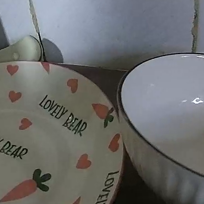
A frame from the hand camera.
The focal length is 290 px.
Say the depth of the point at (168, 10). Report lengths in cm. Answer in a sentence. The point at (168, 10) lies at roughly 23.9cm from the camera.
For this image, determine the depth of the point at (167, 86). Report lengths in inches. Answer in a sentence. The point at (167, 86) has a depth from the camera of 6.8in.
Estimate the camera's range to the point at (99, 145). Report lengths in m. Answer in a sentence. In this image, the depth of the point at (99, 145) is roughly 0.177m.
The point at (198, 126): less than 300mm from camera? Yes.
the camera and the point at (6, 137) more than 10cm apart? Yes.
